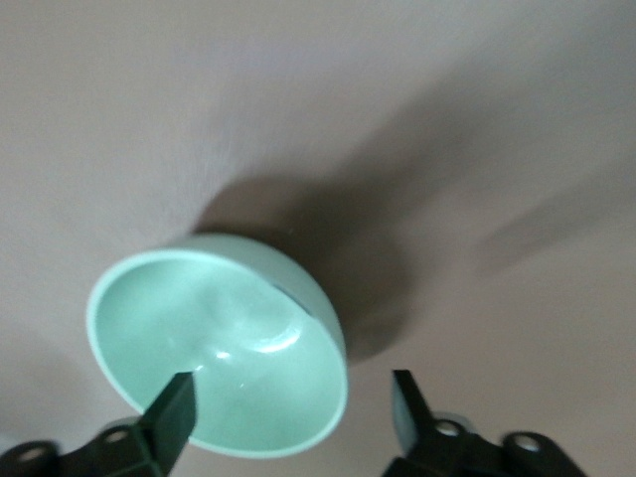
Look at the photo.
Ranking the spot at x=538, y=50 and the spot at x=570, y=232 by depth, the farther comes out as the spot at x=570, y=232.
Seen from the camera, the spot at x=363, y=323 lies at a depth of 225 millimeters.
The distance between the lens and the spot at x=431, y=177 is 177 millimeters.
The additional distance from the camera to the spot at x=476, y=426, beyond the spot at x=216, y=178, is 45 millimeters.
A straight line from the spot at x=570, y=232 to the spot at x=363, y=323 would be 116 millimeters long.
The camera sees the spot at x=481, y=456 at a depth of 102 millimeters.
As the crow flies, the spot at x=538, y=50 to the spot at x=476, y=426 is 217 millimeters.
